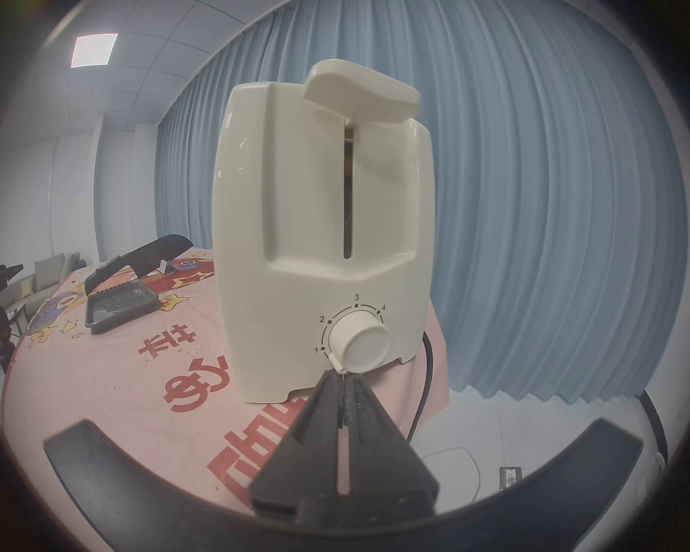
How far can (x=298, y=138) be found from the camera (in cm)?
6.5

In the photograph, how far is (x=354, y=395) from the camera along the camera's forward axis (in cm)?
6.9

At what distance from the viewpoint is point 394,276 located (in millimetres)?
97

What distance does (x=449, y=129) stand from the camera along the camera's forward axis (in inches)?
21.74

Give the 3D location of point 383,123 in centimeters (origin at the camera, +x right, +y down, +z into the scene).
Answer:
(2.0, -7.7, 7.8)

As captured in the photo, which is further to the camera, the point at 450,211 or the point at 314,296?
the point at 450,211

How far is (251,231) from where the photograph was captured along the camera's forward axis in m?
0.066

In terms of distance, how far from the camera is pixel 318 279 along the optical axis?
79mm

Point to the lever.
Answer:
(362,90)

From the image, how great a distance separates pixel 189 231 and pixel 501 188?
2.615m

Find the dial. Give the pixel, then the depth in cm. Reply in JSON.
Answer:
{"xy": [358, 342], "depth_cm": 8.1}

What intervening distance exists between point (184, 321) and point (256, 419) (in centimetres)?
14.7

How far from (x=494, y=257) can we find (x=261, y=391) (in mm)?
850

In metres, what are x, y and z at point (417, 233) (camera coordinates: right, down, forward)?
(0.040, -0.023, 0.099)

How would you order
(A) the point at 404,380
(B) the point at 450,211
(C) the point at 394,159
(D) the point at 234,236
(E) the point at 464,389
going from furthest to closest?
(E) the point at 464,389, (B) the point at 450,211, (A) the point at 404,380, (C) the point at 394,159, (D) the point at 234,236

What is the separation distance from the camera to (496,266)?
0.630 metres

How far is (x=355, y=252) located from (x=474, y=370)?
1117mm

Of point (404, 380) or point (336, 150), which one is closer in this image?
point (336, 150)

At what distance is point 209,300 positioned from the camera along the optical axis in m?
0.206
